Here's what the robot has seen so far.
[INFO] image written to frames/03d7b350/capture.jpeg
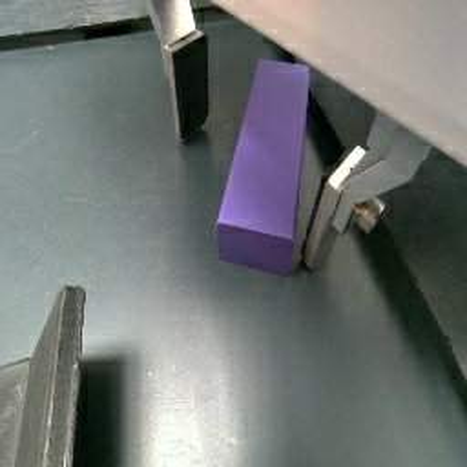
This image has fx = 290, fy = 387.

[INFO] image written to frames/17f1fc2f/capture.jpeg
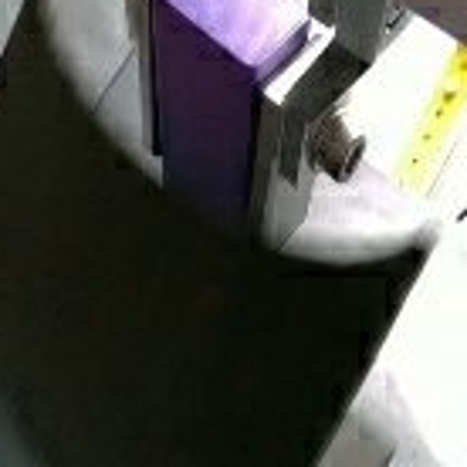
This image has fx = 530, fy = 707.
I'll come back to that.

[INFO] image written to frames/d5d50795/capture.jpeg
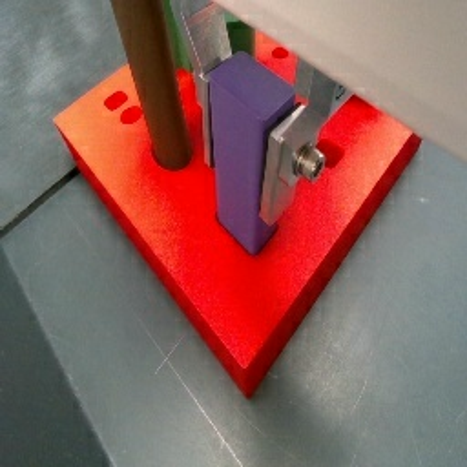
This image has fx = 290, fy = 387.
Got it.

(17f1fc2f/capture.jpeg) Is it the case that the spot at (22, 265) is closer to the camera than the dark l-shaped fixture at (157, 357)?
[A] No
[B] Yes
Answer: A
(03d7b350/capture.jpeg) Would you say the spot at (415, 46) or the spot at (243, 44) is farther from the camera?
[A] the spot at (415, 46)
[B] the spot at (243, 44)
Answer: B
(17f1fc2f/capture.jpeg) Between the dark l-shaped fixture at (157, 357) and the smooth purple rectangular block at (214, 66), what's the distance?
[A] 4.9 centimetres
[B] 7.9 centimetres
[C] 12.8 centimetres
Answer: A
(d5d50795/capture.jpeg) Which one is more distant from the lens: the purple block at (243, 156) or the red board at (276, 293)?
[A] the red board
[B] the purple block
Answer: A
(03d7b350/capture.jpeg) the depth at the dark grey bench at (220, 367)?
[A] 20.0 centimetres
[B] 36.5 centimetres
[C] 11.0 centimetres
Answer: C
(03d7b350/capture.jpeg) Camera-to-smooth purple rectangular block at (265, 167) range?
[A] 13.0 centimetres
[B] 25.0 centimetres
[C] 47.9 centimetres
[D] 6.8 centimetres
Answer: A
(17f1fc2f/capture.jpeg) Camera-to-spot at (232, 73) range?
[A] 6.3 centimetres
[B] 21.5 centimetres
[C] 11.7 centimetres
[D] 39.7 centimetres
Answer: C
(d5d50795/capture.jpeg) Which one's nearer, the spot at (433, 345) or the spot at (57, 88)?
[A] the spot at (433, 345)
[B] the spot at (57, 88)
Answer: A
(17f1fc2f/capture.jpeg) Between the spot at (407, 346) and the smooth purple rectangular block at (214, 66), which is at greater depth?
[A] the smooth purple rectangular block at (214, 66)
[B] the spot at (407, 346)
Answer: B
